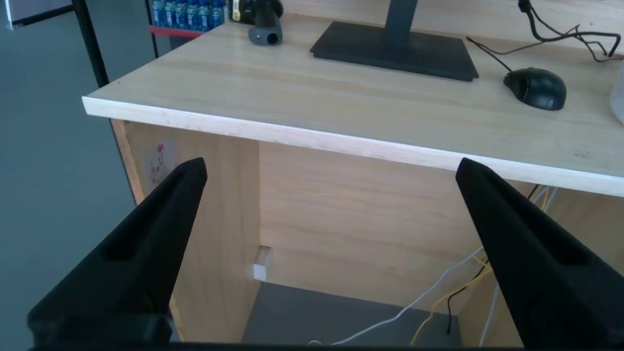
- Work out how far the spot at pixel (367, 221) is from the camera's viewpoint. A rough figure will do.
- Its depth is about 0.91 metres.
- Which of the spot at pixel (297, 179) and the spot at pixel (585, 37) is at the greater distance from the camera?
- The spot at pixel (297, 179) is further.
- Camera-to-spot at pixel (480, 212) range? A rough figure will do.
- Estimated at 0.11 metres.
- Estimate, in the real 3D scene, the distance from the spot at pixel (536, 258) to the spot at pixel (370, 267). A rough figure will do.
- I'd say 0.97 metres.
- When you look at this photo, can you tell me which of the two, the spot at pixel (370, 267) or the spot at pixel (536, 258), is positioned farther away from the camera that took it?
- The spot at pixel (370, 267) is more distant.
